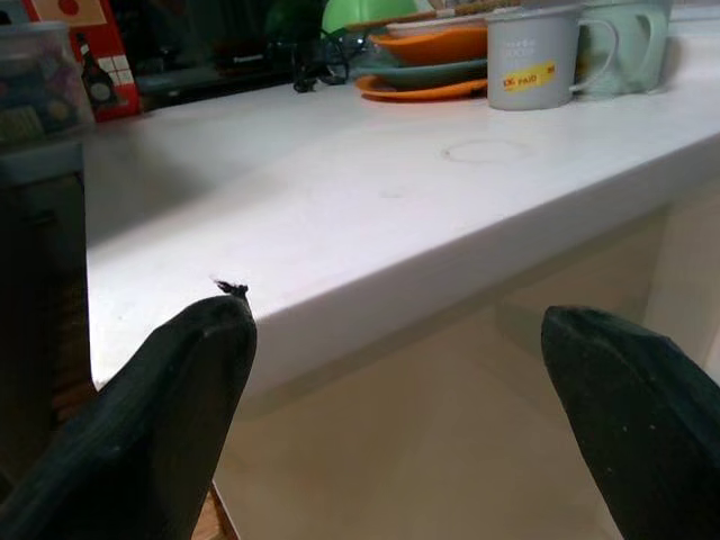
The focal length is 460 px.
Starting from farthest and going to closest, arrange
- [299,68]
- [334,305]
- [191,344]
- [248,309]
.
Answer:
[299,68] > [334,305] > [248,309] > [191,344]

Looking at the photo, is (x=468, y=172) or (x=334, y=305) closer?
(x=334, y=305)

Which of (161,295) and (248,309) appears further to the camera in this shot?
(161,295)

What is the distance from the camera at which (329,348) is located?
201 millimetres

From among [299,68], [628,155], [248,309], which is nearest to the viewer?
[248,309]

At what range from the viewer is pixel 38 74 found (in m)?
0.534

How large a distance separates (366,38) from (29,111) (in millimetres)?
450

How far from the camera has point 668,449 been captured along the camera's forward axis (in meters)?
0.063

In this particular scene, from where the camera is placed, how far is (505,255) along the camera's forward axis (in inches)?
9.14

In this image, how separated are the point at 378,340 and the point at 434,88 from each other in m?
0.364

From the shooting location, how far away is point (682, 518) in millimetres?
62

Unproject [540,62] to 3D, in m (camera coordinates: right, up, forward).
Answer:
(0.149, 0.175, 0.383)

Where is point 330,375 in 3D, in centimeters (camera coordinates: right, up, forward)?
(-1.5, -4.8, 20.8)

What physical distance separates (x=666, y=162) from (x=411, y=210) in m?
0.162

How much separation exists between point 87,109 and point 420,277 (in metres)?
0.568

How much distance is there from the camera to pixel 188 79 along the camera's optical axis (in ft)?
2.621

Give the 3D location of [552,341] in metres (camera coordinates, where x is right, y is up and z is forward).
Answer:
(0.040, -0.015, 0.096)

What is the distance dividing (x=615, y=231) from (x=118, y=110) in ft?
2.370

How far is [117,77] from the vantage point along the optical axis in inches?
27.19

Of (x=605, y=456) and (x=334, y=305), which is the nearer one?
(x=605, y=456)

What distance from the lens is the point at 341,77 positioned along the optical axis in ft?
2.427

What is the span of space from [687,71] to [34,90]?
27.55 inches

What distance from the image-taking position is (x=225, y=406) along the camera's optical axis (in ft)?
0.279
